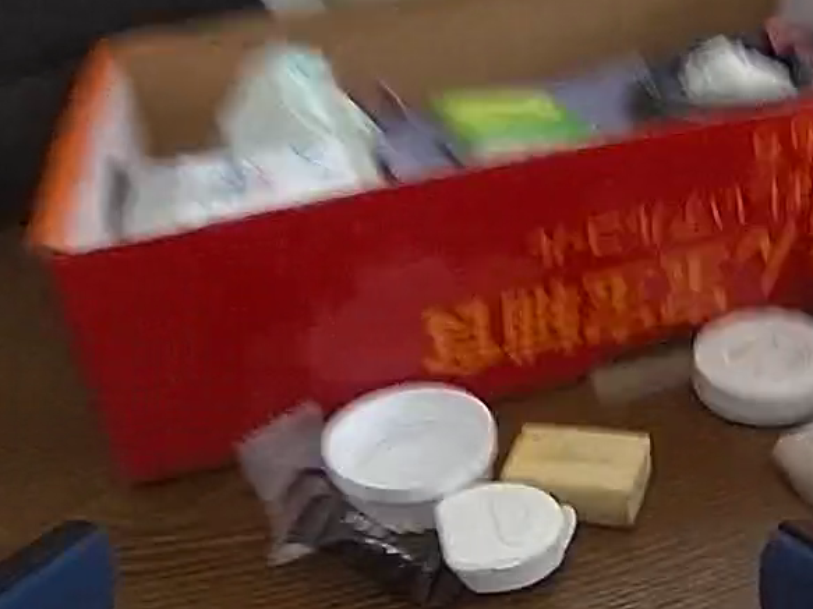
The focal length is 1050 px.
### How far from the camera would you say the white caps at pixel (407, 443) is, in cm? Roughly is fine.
25 cm.

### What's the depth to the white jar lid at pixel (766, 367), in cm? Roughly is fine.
27 cm.

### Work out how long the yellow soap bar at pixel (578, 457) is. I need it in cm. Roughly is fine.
3 cm.

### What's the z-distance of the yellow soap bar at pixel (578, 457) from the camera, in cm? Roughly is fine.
24 cm.

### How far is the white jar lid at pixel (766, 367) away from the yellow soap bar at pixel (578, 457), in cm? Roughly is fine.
6 cm.

